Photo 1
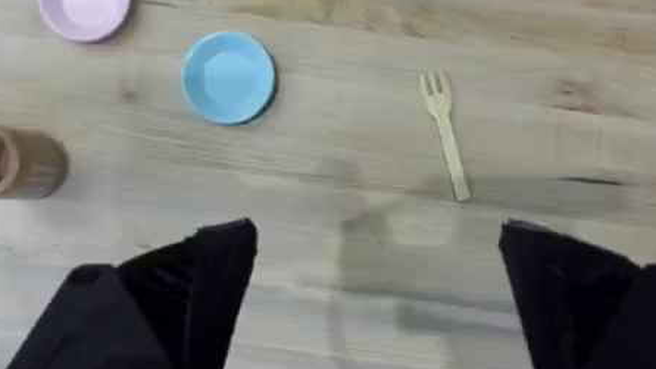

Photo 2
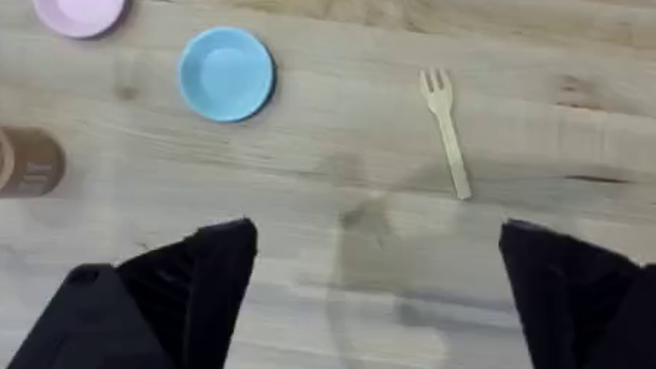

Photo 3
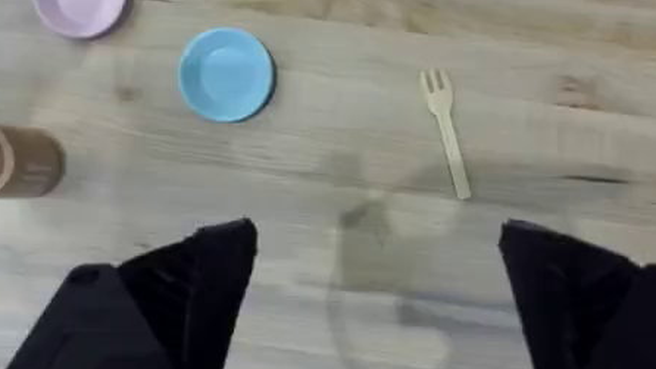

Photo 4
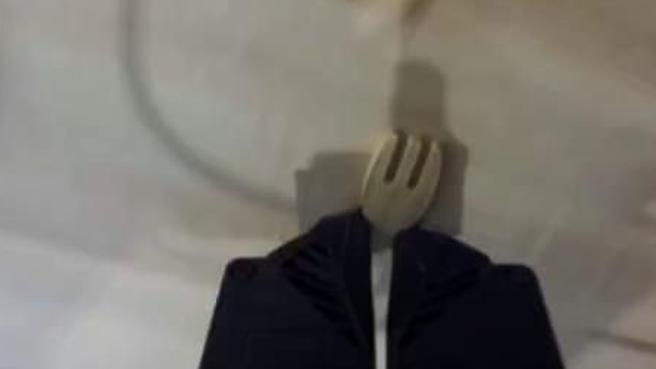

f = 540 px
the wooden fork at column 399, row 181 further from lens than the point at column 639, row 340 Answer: nope
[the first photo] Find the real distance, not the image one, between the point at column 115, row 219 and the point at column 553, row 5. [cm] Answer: 42.5 cm
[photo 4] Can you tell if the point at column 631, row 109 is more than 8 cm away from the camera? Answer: yep
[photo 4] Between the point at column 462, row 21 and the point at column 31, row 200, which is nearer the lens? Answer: the point at column 462, row 21
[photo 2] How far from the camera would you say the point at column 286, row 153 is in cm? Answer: 46.7 cm
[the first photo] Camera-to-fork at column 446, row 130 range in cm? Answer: 45.8 cm
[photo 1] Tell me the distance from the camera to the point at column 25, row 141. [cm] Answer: 44.9 cm
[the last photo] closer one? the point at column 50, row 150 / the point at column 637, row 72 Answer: the point at column 637, row 72
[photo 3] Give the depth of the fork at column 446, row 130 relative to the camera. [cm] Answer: 45.2 cm
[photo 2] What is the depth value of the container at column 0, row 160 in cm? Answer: 45.9 cm
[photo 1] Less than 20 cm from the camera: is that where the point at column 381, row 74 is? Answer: nope
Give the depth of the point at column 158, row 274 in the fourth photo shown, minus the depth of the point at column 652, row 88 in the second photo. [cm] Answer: -20.7 cm
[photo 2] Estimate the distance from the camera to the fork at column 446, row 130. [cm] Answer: 45.1 cm
